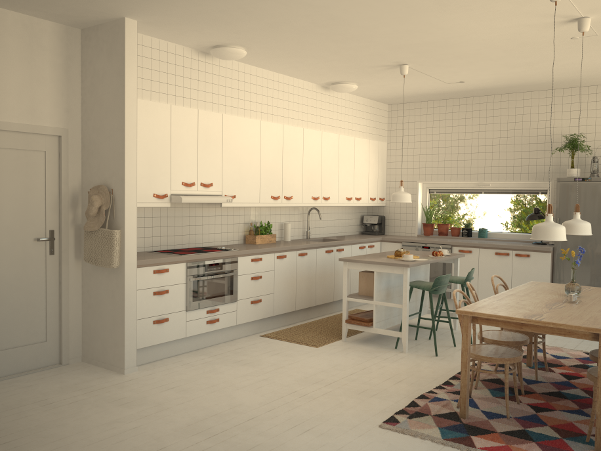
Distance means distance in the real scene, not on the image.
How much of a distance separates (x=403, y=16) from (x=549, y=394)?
122 inches

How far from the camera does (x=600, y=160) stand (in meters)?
7.11

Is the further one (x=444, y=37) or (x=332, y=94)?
(x=332, y=94)

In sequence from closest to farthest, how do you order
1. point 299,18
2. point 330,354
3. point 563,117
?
point 299,18 < point 330,354 < point 563,117

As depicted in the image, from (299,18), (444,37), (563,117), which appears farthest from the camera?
(563,117)

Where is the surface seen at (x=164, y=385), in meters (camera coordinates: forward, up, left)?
(4.52, -1.25, 1.06)

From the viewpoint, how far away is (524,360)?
540cm

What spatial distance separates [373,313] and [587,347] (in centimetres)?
223

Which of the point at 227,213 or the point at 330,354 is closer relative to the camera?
the point at 330,354

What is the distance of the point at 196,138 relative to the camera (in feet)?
18.7

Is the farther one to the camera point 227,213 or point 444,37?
point 227,213

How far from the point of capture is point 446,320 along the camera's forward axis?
7.18 m

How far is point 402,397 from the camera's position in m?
4.35

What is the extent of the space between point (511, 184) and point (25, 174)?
236 inches

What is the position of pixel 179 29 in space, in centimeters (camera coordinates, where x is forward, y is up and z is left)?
(496, 168, 103)

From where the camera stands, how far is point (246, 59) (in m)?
6.02

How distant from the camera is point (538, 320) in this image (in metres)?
3.53

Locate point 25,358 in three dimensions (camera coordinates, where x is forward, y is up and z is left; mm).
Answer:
(4764, -1094, 2255)

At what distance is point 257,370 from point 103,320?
4.53ft

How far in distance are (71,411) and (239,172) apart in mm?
3042

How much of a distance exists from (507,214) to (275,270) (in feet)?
11.6

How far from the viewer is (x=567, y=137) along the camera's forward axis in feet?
22.9

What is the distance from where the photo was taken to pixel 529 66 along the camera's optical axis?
6.17 metres
